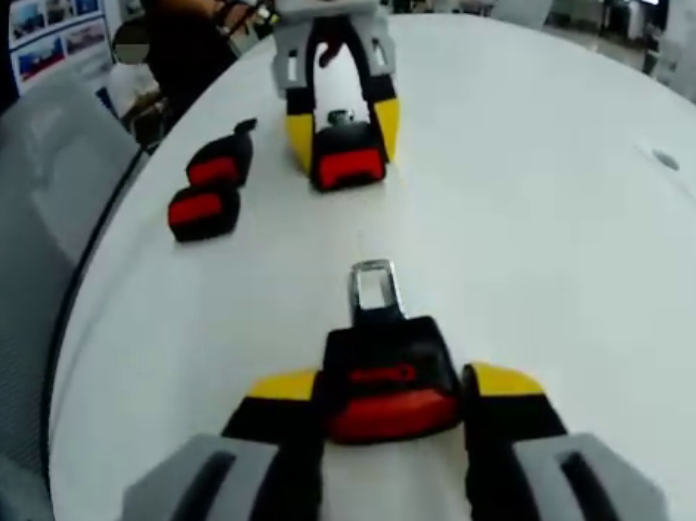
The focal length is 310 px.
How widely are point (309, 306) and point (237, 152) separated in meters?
0.151

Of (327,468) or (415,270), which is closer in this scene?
(327,468)

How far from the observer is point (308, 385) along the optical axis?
0.096m

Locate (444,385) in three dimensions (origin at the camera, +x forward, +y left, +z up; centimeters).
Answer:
(9.9, -3.2, -4.5)

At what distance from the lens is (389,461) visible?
0.349 ft

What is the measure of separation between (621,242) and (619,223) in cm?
2.1

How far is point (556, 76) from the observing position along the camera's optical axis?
0.387 m

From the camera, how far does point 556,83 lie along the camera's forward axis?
357 millimetres

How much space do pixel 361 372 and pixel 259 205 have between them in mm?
160

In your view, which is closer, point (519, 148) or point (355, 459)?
point (355, 459)

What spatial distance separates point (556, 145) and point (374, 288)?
232mm

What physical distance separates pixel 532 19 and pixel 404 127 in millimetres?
1339

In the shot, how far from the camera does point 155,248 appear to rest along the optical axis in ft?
0.700

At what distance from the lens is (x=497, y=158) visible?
0.227m

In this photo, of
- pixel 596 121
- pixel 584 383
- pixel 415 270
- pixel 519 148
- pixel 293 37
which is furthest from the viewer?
pixel 596 121

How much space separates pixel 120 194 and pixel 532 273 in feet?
1.365

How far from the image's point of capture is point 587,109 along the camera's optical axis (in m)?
0.288

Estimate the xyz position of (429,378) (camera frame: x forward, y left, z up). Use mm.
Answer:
(102, -28, -42)

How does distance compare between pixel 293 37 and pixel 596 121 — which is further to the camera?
pixel 596 121

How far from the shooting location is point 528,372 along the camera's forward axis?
0.388ft

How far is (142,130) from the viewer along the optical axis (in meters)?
1.490

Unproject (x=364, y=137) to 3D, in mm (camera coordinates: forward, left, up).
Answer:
(212, -11, 88)

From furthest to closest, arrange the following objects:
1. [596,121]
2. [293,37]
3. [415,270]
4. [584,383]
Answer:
[596,121], [293,37], [415,270], [584,383]
